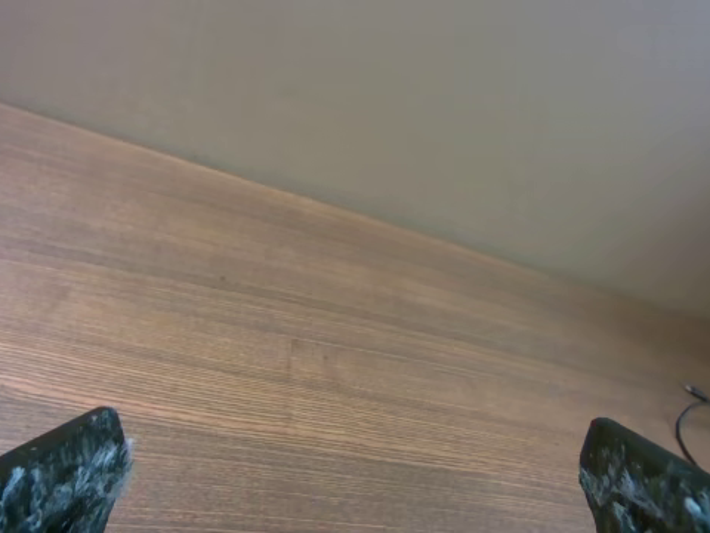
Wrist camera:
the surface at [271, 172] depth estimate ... 24.2 inches.
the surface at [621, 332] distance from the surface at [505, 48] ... 16.2 inches.
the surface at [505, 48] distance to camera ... 22.2 inches.
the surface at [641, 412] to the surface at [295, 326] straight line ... 15.0 inches.
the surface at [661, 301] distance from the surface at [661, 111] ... 13.7 inches.
